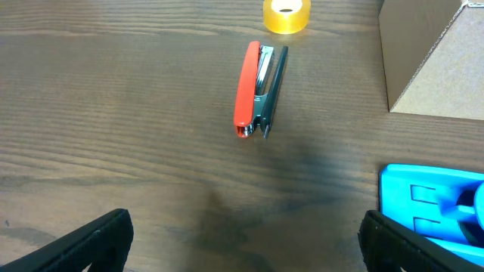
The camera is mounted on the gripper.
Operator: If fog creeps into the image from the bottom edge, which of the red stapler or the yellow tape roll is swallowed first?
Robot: the red stapler
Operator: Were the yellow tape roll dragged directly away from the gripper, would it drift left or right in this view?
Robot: right
